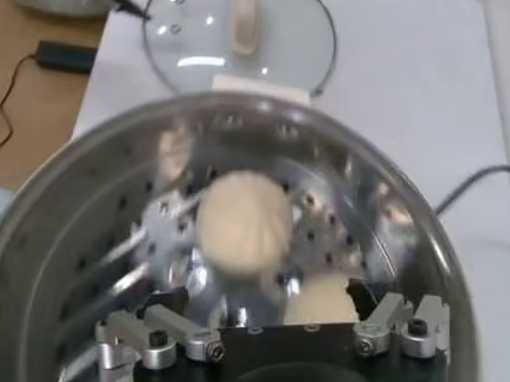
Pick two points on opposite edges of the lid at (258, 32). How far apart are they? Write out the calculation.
True span ≈ 27.3 cm
Opposite edges: (144, 30), (335, 35)
Apparent span = √((335 − 144)² + (35 − 30)²) = 191 px
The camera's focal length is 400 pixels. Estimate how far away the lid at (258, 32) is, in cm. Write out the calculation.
Depth = focal length × true span ÷ apparent span = 400 × 27.3 ÷ 191 = 57.2 cm
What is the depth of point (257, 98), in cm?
29.3
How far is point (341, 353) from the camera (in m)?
0.147
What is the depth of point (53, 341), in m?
0.273
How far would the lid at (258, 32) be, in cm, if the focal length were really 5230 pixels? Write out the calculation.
Depth = focal length × true span ÷ apparent span = 5230 × 27.3 ÷ 191 = 747.5 cm
